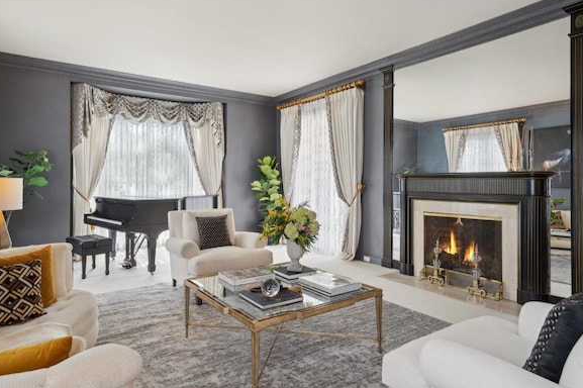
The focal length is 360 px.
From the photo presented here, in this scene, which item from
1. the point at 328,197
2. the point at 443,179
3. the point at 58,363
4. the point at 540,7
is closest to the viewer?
the point at 58,363

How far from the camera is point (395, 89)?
5.13 meters

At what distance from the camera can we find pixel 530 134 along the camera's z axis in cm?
384

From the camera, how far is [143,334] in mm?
2911

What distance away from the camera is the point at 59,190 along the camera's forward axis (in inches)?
211

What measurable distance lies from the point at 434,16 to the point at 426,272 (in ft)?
9.94

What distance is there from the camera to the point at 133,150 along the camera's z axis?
6.41 meters

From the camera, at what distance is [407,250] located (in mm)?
5004

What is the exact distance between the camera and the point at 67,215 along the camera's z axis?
5.41 meters

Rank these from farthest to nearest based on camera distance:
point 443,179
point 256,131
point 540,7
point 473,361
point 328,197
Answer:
point 256,131 → point 328,197 → point 443,179 → point 540,7 → point 473,361

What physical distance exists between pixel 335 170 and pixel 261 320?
13.5ft

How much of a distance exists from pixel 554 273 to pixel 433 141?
1963 mm

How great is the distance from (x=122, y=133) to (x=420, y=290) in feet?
17.6

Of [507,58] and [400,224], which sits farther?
[400,224]

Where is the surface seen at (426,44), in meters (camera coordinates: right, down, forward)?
(1.69, -1.86, 4.57)

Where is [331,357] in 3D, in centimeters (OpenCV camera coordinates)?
(28, 115, 257)

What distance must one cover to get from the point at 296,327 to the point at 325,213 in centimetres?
339

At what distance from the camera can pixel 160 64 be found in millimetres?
5266

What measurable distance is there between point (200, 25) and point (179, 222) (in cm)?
227

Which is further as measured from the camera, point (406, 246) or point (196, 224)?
point (406, 246)

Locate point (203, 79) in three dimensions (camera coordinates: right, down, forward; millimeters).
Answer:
(-1493, -1946, 6119)

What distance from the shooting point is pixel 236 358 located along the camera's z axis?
254 centimetres

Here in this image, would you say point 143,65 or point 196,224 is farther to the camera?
point 143,65
